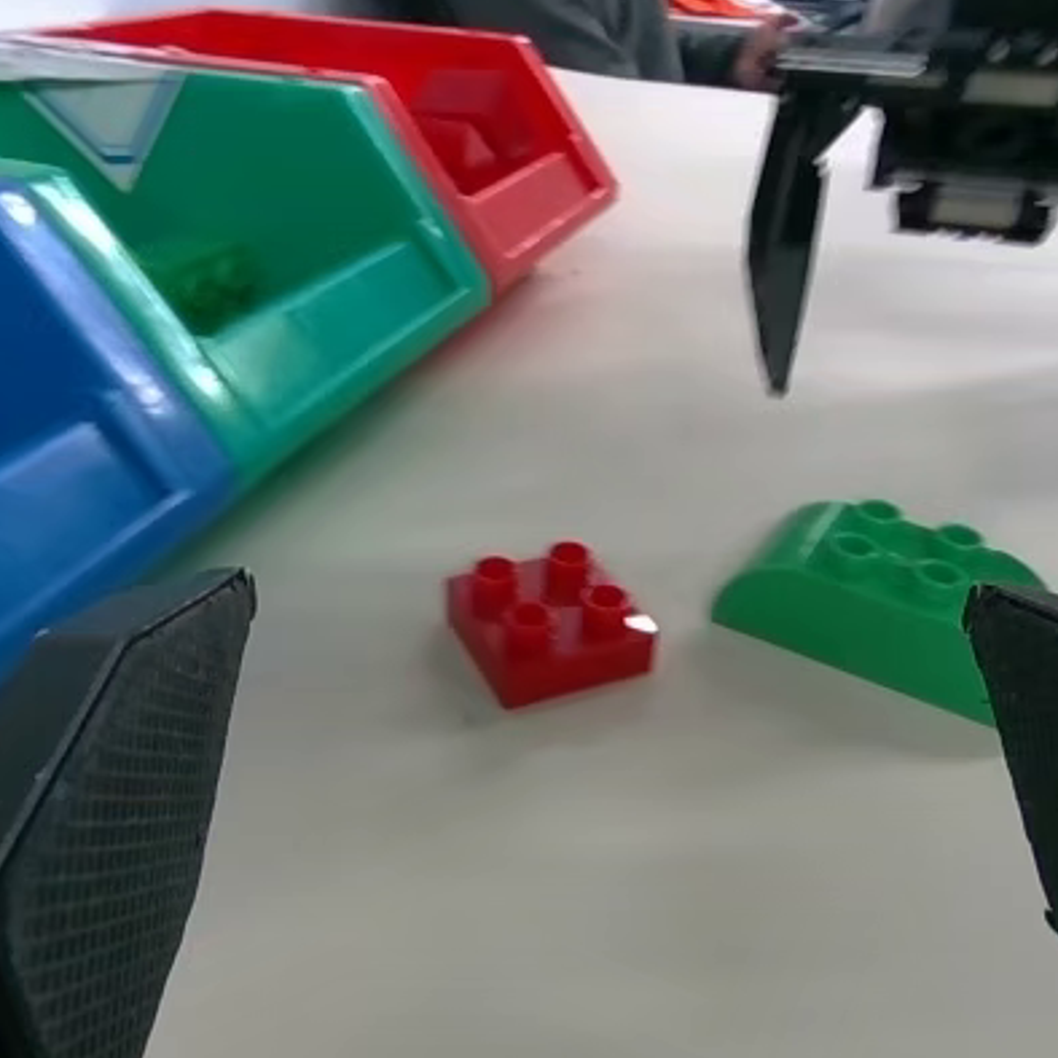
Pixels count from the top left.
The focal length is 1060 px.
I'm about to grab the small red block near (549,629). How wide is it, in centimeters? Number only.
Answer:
3.2
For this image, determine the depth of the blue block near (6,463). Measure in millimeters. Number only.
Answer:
161
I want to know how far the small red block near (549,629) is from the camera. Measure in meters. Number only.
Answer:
0.188
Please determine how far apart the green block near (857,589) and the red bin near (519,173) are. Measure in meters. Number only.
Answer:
0.195
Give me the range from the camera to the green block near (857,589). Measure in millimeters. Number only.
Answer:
196
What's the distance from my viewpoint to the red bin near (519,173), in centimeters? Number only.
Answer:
33.1
